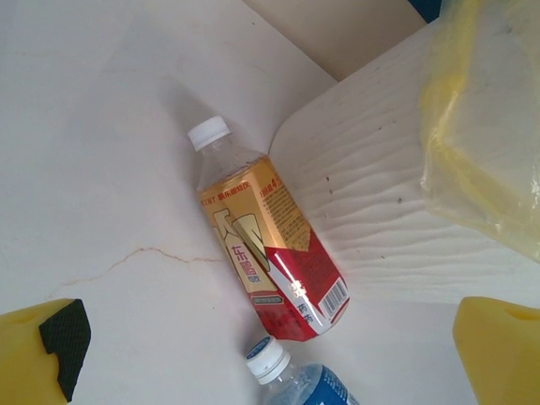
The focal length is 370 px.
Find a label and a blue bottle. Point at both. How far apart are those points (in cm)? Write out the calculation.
Label: at (293, 283), depth ≈ 26.5 cm
Blue bottle: at (289, 383), depth ≈ 26.5 cm
Offset in the image plane ≈ 7.3 cm
Depth offset = 26.5 − 26.5 = 0.0 cm
Straight-line distance = √(offset in the image plane² + depth offset²) = √(7.3² + 0.0²) = 7.3 cm
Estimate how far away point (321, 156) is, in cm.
30.0
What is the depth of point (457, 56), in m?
0.21
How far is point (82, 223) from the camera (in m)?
0.24
